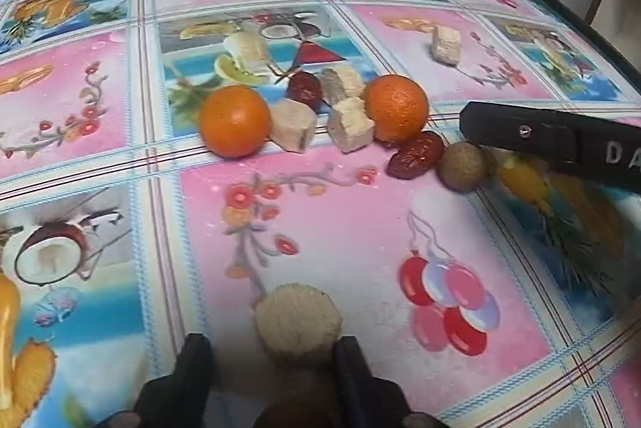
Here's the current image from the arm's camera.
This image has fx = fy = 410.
1. If the photo is revealed on screen with an upward wipe, which of the pale cylindrical fruit chunk or the longan shows up first?
A) the longan
B) the pale cylindrical fruit chunk
B) the pale cylindrical fruit chunk
2. If this photo were flipped left to right, which half would the longan appear in, right or left?
A) right
B) left
B) left
3. If the pale cylindrical fruit chunk were pushed straight away from the longan, which way would it move from the camera's view, left or right?
A) left
B) right
A) left
